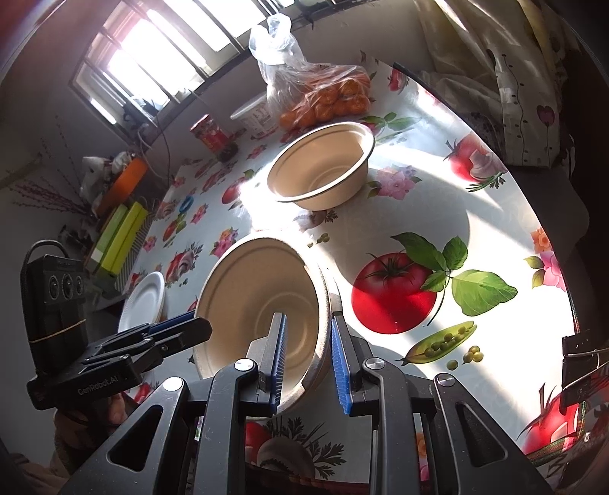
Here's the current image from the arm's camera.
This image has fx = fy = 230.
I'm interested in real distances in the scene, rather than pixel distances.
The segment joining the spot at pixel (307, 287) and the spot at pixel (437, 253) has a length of 107 mm.
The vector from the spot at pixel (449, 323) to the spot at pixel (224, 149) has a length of 605 mm.
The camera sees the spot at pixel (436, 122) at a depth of 226 mm.
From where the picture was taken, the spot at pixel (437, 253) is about 166 mm away.
